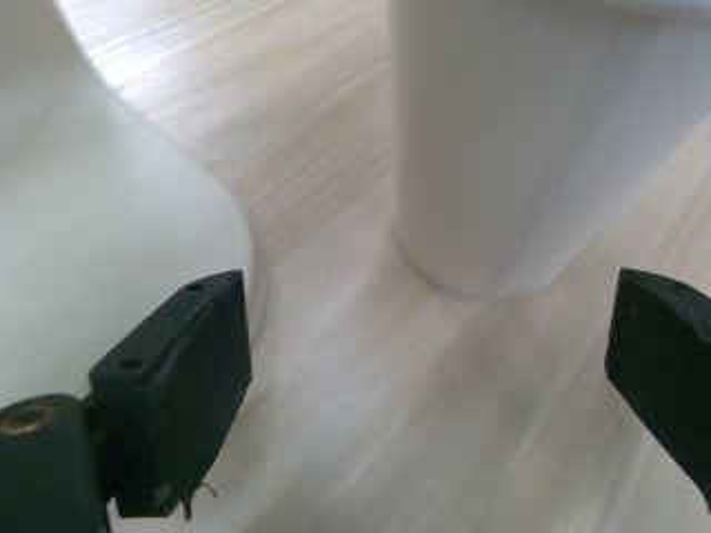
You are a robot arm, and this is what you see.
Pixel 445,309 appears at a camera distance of 5.3 in.
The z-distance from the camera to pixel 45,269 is 5.5 in.
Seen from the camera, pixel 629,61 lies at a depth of 2.6 in.
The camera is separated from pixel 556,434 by 4.5 in.
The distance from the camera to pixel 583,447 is 4.4 in.
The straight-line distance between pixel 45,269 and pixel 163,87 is 3.7 in.
